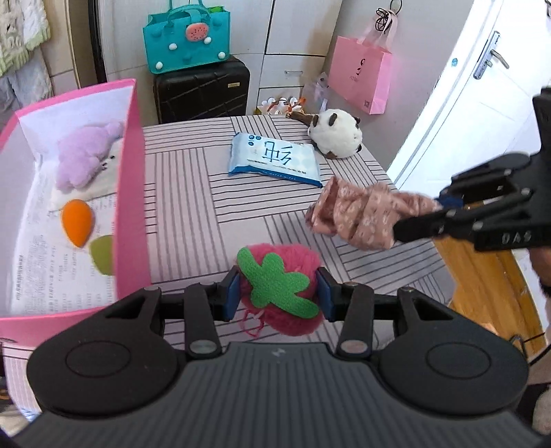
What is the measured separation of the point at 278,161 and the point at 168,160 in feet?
0.487

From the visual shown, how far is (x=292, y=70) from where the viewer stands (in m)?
1.104

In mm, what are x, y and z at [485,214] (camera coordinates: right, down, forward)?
(128, 1, 119)

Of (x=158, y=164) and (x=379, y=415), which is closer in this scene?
(x=379, y=415)

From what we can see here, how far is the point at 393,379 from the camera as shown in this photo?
4.3 cm

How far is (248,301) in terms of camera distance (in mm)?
137

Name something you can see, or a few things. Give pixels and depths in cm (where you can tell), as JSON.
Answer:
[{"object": "panda plush", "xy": [335, 133], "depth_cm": 34.2}, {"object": "striped worktop", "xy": [192, 213], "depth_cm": 28.0}, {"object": "lilac plush", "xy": [86, 155], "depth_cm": 23.7}, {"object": "black suitcase", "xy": [203, 89], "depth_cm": 78.2}, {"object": "pink box", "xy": [132, 193]}, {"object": "plush strawberry", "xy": [289, 275], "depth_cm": 13.8}]

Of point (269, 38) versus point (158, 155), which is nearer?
point (158, 155)

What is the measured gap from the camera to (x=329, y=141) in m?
0.353

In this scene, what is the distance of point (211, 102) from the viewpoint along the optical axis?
839mm

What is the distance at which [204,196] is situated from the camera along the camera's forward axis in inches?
11.65

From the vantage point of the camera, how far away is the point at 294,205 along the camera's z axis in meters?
0.313

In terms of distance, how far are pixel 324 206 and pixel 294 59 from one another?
44.25 inches

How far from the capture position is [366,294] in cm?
9.4

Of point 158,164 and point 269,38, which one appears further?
point 269,38

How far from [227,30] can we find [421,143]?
0.801 m

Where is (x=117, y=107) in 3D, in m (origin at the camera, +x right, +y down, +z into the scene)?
(-0.205, -0.136, 0.263)

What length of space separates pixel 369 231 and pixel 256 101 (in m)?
1.164
